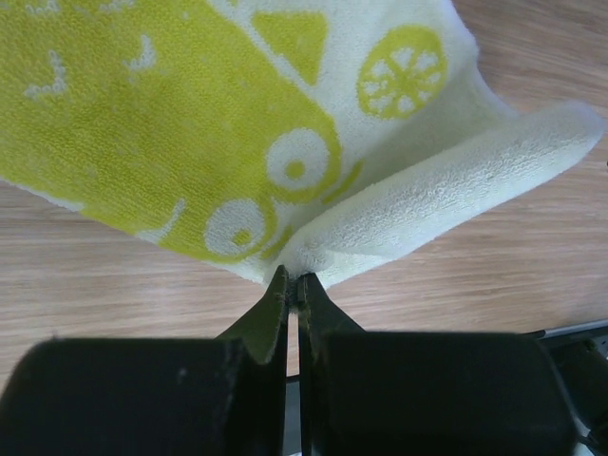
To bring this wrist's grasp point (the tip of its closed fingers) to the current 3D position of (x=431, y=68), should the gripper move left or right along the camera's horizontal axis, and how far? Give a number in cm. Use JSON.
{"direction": "right", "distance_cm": 4.9}

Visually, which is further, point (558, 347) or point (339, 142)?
point (558, 347)

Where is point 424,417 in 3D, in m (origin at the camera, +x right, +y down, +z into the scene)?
(0.010, 0.015, 0.030)

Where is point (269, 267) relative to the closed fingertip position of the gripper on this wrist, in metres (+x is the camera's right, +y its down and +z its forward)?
(-0.011, -0.003, 0.006)

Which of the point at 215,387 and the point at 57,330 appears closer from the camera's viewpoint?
the point at 215,387

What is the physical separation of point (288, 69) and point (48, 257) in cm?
11.3

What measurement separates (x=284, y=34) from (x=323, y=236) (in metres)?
0.07

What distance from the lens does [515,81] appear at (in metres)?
0.17

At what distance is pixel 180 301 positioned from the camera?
0.582 feet

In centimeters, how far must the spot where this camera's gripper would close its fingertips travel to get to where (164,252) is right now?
5.7

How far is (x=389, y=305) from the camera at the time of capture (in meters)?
0.24

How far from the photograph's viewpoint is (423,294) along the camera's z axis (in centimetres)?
24.6

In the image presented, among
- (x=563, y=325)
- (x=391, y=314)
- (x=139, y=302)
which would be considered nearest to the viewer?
(x=139, y=302)

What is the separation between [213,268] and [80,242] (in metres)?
0.06

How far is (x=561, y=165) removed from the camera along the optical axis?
0.417 feet

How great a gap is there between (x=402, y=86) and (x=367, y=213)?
0.05m

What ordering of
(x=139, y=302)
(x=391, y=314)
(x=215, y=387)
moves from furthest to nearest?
(x=391, y=314) → (x=139, y=302) → (x=215, y=387)

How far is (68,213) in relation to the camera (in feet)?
0.44

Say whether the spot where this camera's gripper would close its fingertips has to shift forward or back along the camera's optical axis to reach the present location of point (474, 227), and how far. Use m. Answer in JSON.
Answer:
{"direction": "forward", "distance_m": 0.071}

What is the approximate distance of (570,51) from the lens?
16.7cm

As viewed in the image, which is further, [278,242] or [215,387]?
[278,242]

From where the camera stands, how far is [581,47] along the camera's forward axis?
16.7cm

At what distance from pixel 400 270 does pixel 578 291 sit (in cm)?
22.1

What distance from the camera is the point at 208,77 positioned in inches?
4.34

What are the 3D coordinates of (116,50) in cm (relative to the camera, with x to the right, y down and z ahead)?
(-5.0, -4.8, 9.8)

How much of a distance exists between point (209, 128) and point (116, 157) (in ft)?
0.10

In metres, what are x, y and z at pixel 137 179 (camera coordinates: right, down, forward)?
(-0.053, -0.016, 0.117)
